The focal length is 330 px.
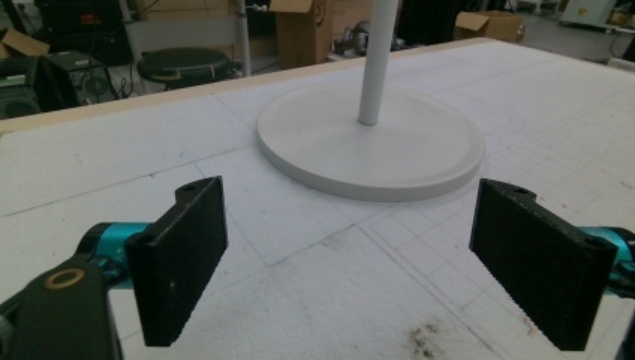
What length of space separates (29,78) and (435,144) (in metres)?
1.485

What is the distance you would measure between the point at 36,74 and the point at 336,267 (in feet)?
5.161

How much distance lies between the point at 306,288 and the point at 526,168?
0.750ft

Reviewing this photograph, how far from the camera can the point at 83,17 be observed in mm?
2427

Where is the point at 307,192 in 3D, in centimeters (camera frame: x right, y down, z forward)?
(-0.7, 0.9, 24.2)

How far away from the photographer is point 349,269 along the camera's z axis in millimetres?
185

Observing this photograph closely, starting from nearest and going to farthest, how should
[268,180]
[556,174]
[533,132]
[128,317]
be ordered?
[128,317] < [268,180] < [556,174] < [533,132]

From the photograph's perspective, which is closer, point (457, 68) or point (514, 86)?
point (514, 86)

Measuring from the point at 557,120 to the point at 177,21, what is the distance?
1836 millimetres

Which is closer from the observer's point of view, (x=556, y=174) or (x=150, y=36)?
(x=556, y=174)

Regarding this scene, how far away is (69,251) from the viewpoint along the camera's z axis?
0.613 feet

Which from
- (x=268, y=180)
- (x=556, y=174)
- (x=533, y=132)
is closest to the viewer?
(x=268, y=180)

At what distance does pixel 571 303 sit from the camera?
0.068 meters

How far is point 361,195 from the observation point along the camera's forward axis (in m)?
0.235

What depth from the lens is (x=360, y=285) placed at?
177mm

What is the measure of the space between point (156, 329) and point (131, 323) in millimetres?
105

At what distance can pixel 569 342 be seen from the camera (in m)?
0.070

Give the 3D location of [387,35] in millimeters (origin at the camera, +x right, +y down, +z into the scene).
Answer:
(57, -119, 265)

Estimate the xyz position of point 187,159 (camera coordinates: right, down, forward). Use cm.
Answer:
(-10.8, -1.7, 27.0)

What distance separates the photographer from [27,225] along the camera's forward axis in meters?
0.202

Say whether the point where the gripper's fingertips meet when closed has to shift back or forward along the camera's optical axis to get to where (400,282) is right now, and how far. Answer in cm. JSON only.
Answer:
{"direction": "forward", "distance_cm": 6.5}

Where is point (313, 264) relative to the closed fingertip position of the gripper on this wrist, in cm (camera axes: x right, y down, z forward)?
(-1.2, 4.1, 7.3)

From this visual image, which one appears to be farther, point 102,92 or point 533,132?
point 102,92

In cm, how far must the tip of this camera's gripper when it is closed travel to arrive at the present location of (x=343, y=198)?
12.4

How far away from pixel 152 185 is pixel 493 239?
8.96 inches

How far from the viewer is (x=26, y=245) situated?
18.9cm

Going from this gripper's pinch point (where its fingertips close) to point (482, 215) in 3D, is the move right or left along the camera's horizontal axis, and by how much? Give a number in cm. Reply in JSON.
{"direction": "right", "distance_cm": 4.4}
